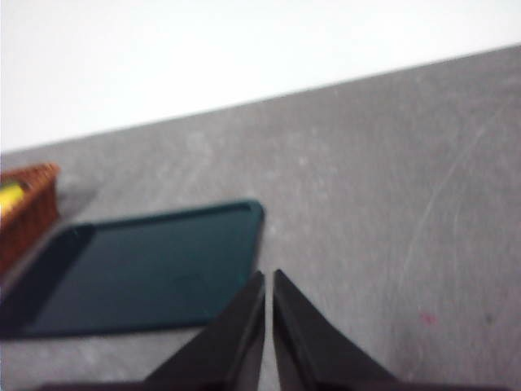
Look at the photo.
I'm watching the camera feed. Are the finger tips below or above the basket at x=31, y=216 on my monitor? In the camera image, the finger tips are below the basket at x=31, y=216.
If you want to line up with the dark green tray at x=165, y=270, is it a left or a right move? Going by the photo, left.
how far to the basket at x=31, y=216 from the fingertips I estimate 45 cm.
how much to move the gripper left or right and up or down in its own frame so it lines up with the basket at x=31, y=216 Aligning the claw with the basket at x=31, y=216 in the gripper frame takes 29 cm left and 12 cm down.
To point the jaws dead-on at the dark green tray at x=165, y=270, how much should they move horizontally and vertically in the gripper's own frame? The gripper should go 10 cm left and 13 cm down.
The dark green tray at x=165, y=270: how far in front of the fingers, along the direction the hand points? Around 20 cm forward.
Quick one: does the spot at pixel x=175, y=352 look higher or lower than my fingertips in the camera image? In the camera image, the spot at pixel x=175, y=352 appears lower than the fingertips.
